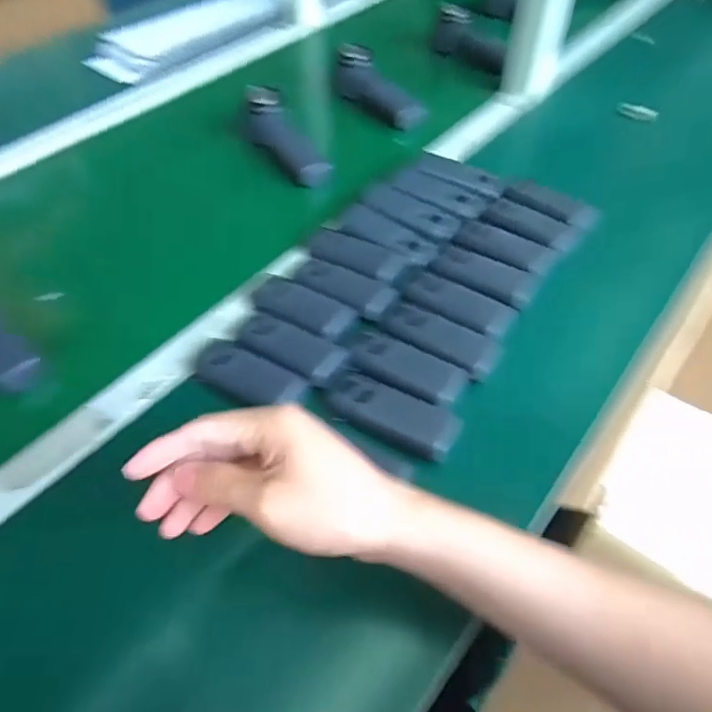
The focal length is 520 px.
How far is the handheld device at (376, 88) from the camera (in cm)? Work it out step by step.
Edges: (338, 48), (415, 126)
Actual span ≈ 15.2 cm
Apparent span = √((415 − 338)² + (126 − 48)²) = 110 px
Distance = focal length × actual span / apparent span = 520 × 15.2 / 110 = 71.9 cm
